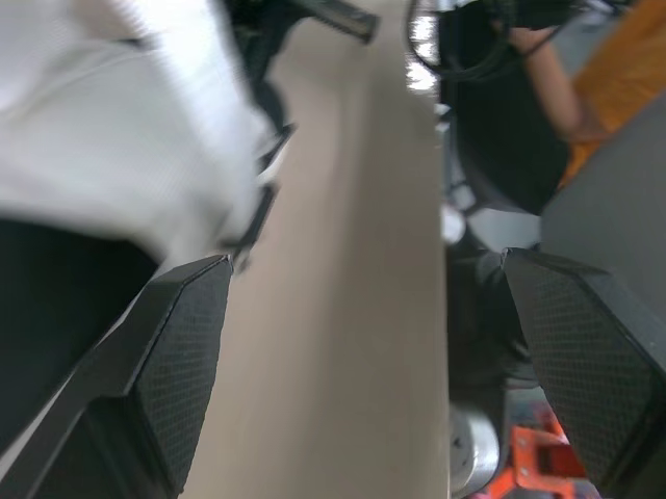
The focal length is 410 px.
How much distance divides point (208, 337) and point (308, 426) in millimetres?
129

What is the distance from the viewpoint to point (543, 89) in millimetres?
896

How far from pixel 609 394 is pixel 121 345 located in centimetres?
7.8

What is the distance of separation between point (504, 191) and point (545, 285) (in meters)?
0.89

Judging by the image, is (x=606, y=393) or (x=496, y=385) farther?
(x=496, y=385)

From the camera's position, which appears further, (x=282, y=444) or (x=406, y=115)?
(x=406, y=115)

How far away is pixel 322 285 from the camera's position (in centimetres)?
23.1

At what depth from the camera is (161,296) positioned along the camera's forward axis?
0.236ft

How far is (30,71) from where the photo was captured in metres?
0.19

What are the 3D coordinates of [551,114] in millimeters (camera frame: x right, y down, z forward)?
(477, -294, 899)

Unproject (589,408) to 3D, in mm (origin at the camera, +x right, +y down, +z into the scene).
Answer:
(44, 28, 70)

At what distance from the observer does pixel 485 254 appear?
1.383ft

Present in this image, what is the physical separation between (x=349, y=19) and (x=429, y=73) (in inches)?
7.35

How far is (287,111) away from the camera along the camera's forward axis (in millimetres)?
272

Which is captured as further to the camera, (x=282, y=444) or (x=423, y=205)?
(x=423, y=205)

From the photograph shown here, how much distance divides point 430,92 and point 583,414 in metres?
0.34

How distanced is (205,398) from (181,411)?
1.2 cm

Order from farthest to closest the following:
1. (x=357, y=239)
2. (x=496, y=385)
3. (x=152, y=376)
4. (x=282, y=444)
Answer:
(x=496, y=385) > (x=357, y=239) > (x=282, y=444) > (x=152, y=376)

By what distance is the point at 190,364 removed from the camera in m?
0.07

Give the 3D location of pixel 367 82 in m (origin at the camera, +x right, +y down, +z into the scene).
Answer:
(0.026, -0.132, 0.326)

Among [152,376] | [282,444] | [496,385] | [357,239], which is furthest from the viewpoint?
[496,385]

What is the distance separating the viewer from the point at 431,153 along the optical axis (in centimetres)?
33.0

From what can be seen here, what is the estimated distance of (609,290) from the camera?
0.07 m
